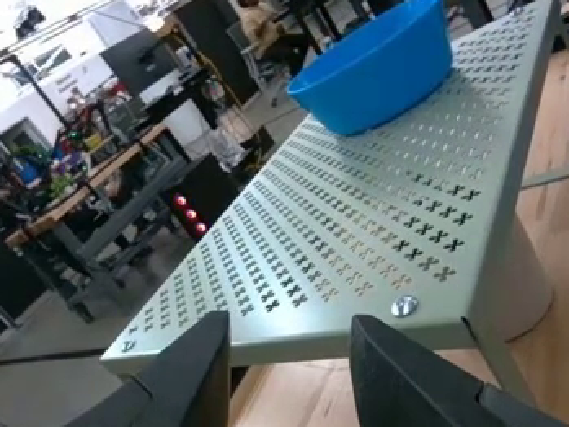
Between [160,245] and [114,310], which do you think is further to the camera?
[160,245]

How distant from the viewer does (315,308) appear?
21.0cm

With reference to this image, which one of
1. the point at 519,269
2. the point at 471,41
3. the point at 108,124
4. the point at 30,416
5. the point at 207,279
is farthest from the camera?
the point at 108,124

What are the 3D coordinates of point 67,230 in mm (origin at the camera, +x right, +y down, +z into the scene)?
(-1413, 111, 3352)

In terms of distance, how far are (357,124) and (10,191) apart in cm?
354.0

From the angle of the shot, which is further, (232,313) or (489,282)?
(232,313)

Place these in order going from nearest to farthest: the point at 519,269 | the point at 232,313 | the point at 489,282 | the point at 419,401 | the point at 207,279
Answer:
the point at 419,401
the point at 489,282
the point at 232,313
the point at 207,279
the point at 519,269

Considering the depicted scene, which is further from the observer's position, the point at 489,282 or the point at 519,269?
the point at 519,269

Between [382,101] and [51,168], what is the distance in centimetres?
347.5

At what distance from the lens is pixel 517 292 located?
32.8 cm

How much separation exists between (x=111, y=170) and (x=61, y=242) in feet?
1.901

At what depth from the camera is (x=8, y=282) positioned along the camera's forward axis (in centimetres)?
435.8

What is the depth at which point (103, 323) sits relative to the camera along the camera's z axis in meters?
3.481

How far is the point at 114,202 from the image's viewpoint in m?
3.603

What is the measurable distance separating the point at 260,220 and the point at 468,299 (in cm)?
18.9

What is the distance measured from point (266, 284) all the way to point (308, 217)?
5.7 centimetres

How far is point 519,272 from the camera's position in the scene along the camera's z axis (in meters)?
0.331

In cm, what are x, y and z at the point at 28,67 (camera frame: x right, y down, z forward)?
(-198.3, -112.8, 403.0)

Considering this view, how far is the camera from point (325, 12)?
14.329 feet

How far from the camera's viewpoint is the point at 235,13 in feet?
14.469

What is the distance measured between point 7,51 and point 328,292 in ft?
14.526

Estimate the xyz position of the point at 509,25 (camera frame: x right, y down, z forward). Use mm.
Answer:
(154, -129, 381)

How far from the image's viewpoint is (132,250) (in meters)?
3.765
